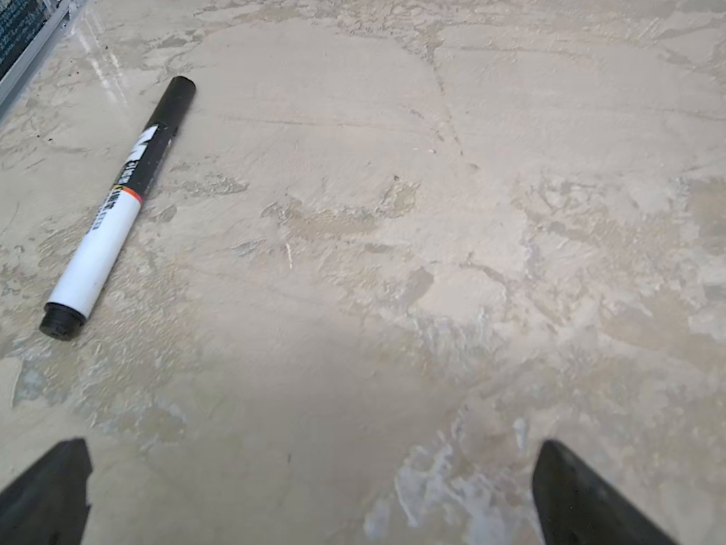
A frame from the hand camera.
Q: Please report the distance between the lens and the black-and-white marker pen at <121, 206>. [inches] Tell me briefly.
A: Maybe 8 inches.
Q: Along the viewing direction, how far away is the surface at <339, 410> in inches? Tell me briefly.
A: 7 inches from the camera.
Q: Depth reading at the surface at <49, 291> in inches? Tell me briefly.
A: Estimated at 7 inches.
